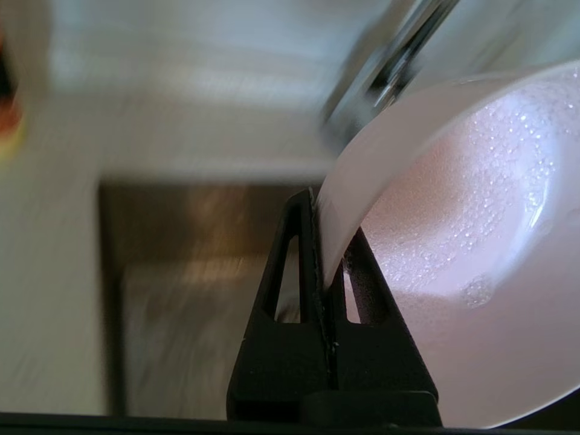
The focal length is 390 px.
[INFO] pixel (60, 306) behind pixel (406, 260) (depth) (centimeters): 7.7
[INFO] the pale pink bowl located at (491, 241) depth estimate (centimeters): 18.4
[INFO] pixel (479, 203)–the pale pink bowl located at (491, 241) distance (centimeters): 2.3
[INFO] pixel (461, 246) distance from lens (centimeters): 18.4
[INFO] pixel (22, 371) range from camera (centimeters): 23.3
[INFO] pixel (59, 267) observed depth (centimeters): 27.3
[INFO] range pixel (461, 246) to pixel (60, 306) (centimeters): 25.2
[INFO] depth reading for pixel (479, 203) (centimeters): 17.3
